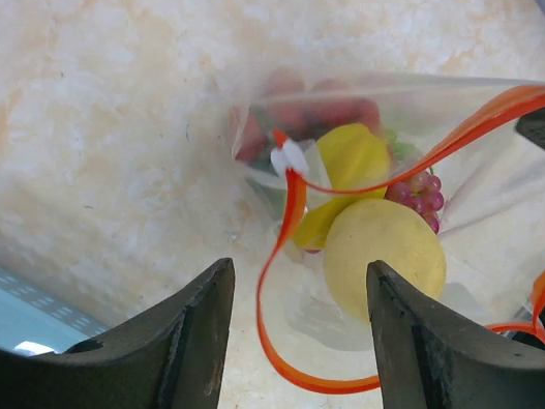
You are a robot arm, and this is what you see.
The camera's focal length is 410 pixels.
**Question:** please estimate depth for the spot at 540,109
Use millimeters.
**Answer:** 135 millimeters.

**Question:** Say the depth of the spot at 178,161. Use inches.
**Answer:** 14.1 inches.

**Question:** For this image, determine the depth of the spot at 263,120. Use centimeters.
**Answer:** 37.6 centimeters.

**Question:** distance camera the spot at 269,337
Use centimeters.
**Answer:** 35.8 centimeters.

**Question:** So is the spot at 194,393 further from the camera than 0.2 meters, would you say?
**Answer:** No.

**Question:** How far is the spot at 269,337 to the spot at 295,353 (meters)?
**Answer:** 0.029 meters.

